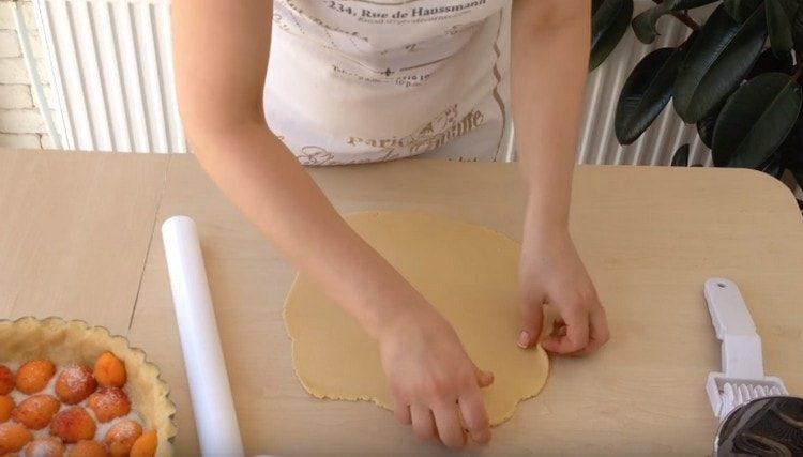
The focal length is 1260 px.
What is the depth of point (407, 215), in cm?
158.1
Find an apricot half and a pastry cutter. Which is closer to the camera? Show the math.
Apricot half: at (36, 411), depth ≈ 123.9 cm
Pastry cutter: at (736, 352), depth ≈ 140.3 cm
Depths: 123.9 < 140.3
Closer: apricot half
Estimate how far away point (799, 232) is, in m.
1.62
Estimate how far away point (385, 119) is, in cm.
166.5
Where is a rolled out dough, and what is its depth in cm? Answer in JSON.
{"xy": [448, 285], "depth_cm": 148.9}
